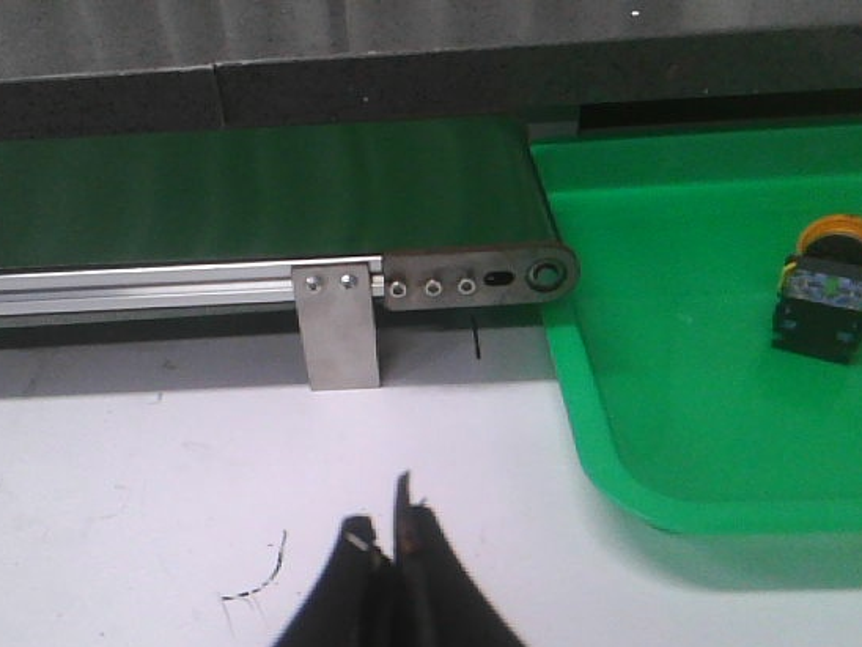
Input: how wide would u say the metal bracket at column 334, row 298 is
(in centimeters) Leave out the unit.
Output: 3.2
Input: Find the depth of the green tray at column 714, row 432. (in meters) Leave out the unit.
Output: 0.326
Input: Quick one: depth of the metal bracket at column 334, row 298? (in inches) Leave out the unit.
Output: 13.2
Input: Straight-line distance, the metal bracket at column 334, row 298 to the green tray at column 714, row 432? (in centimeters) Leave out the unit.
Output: 17.0
